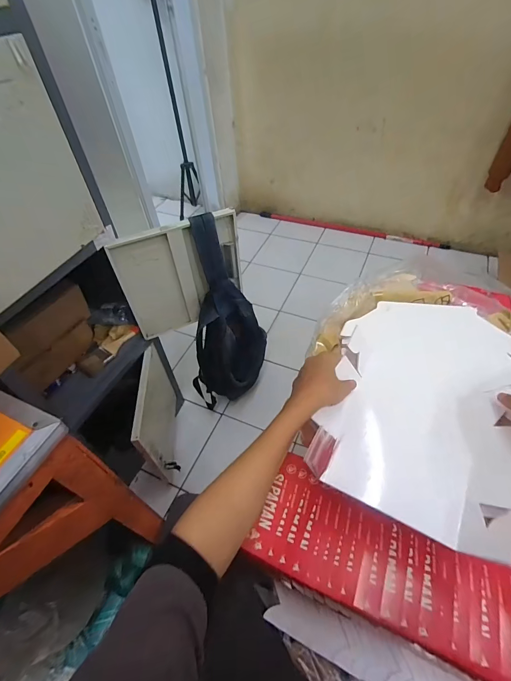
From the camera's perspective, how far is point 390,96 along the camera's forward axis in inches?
57.68

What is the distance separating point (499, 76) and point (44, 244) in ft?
5.376

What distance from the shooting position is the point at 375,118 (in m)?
1.552

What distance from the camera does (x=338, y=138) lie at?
1.668 m

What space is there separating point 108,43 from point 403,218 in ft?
6.897

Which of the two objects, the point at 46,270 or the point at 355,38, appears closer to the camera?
the point at 46,270

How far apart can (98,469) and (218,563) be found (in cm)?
20.4

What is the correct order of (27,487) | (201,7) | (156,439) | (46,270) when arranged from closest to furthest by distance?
(27,487), (46,270), (156,439), (201,7)

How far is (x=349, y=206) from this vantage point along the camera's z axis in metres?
1.848

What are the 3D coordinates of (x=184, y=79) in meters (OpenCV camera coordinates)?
(-0.322, -1.177, 1.489)

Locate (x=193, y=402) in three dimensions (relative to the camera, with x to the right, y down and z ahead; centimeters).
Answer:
(-24.5, 24.3, 130.0)

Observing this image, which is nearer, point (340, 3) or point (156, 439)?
point (156, 439)

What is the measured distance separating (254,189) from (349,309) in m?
1.550

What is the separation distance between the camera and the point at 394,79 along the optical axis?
1.420 meters

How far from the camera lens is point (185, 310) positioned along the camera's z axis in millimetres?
958

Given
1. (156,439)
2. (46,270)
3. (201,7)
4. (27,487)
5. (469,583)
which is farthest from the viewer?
(201,7)

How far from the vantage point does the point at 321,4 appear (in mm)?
1332

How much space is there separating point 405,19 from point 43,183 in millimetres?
1519

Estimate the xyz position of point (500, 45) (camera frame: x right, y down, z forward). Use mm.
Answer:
(873, -1051, 1176)

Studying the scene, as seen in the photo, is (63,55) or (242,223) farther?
(242,223)

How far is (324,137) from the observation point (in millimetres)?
1685

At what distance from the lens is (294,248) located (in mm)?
1746

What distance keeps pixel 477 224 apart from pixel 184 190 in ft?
5.186
